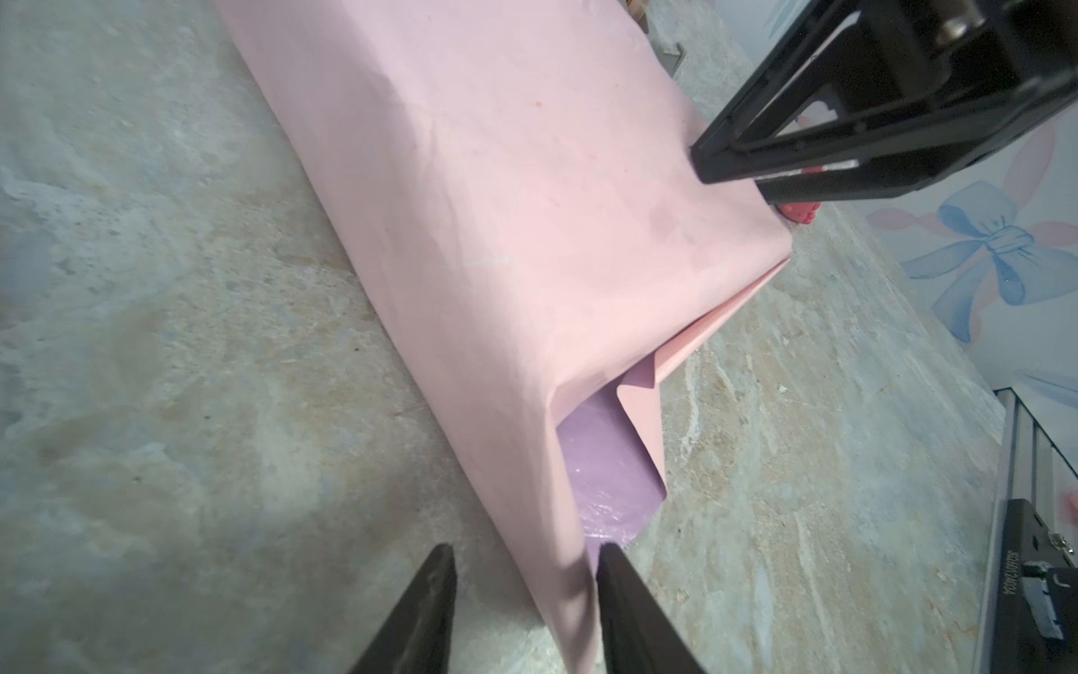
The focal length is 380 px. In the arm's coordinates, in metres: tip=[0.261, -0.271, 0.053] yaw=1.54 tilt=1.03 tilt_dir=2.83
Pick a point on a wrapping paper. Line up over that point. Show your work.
Wrapping paper: pixel (492, 130)
Spot straight below the gripper: (532, 556)
Gap right in the image ≈ -0.029 m
Gap up in the image ≈ 0.090 m
Image right, in the arm's axes = (cos(yaw), sin(yaw)) = (cos(1.54), sin(1.54)) = (0.031, 1.000)
Image up, in the arm's axes = (-sin(yaw), cos(yaw)) = (-1.000, 0.031)
Move = gap right × image right + gap up × image up = -0.029 × (0.031, 1.000) + 0.090 × (-1.000, 0.031) = (-0.091, -0.026) m
New position = tip + move = (0.261, -0.271) + (-0.091, -0.026) = (0.170, -0.297) m
Distance to move = √((-0.091)² + (-0.026)²) = 0.095 m
Lined up before the move (within 0.02 m)? 0.095 ≥ 0.02, so no
